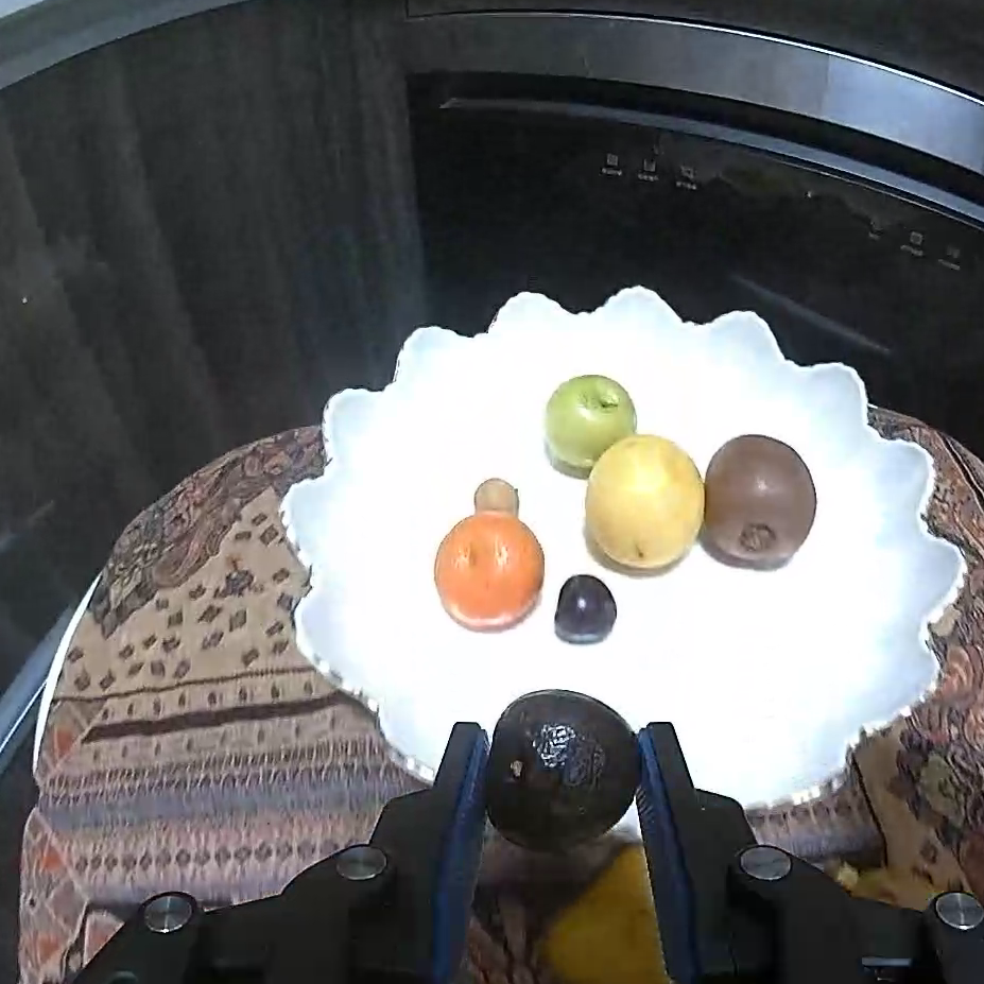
Between the dark avocado near column 566, row 762 and the small orange fruit near column 489, row 566, the distance is 16.4 cm.
From the image, the width of the small orange fruit near column 489, row 566 is estimated at 4.5 cm.
The actual distance between the white scalloped plate near column 772, row 671 and the patterned cloth near column 200, row 762 is close to 25.5 cm.
Looking through the camera, the patterned cloth is about 24.6 cm away.
